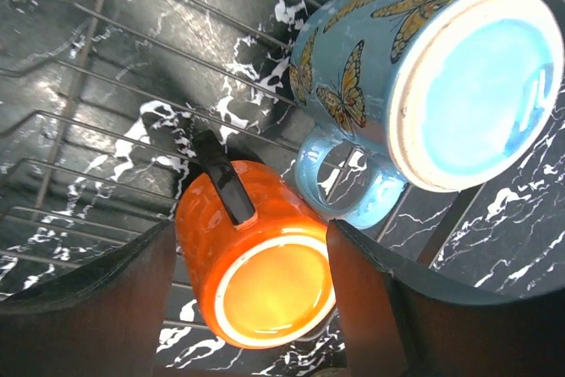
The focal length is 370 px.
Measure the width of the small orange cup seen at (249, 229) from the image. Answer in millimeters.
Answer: around 76 millimeters
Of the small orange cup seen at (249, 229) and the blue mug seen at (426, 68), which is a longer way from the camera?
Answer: the small orange cup
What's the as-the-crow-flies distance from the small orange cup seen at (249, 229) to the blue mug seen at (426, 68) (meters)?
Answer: around 0.103 meters
